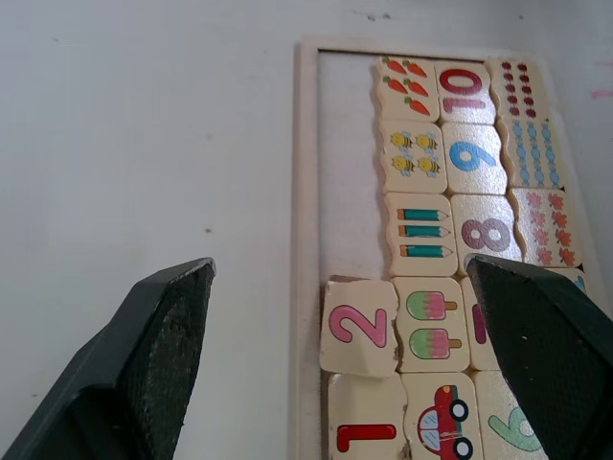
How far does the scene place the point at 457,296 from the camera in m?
0.147

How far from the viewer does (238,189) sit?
0.518 ft

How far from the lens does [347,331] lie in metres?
0.137

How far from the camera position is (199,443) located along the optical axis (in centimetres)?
12.6

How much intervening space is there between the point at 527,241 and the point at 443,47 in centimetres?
10.6

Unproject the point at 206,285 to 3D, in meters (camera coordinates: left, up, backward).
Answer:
(0.026, -0.015, -0.098)

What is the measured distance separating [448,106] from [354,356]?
0.121 metres

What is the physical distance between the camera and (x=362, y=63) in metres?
0.183

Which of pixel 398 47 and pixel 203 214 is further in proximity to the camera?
pixel 398 47

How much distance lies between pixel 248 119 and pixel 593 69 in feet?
0.608

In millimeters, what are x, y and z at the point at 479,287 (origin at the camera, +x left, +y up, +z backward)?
(-45, -15, -97)

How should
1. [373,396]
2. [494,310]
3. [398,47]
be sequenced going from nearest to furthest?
[494,310] → [373,396] → [398,47]

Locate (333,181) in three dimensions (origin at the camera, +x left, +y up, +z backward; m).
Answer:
(-0.011, 0.020, -0.162)

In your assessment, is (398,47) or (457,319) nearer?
(457,319)

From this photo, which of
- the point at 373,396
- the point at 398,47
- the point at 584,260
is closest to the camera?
the point at 373,396

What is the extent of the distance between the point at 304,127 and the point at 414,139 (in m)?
0.050

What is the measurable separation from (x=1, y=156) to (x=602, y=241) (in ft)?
0.853

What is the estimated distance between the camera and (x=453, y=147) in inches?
6.64

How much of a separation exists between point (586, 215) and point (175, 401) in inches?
7.24

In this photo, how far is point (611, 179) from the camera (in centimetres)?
17.7

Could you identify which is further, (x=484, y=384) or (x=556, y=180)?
(x=556, y=180)

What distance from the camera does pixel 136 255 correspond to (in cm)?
14.5

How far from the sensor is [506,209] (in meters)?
0.160
